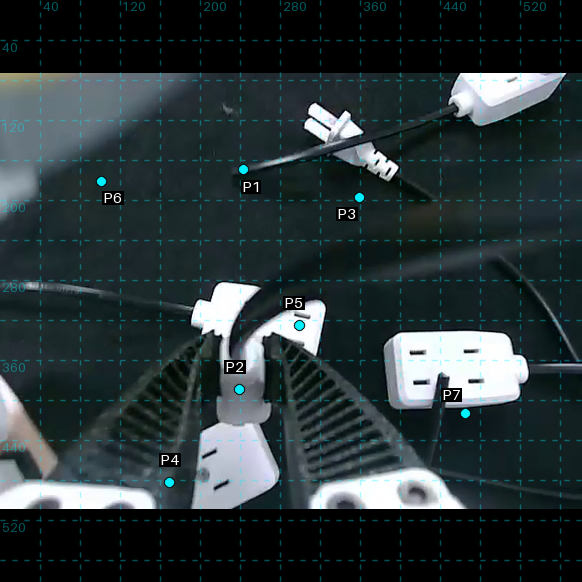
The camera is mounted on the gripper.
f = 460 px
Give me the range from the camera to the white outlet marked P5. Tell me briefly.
That's 19.9cm.
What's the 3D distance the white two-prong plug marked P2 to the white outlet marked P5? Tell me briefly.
Looks like 7.9cm.
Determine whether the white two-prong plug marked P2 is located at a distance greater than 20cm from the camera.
No.
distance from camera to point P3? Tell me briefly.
About 23.3cm from the camera.
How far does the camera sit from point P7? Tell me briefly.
Looks like 19.8cm.
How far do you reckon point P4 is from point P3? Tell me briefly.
Roughly 18.1cm.
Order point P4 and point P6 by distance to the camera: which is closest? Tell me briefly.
Point P4, I think.
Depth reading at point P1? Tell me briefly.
Maybe 23.2cm.
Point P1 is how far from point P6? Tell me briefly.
Estimated: 7.6cm.
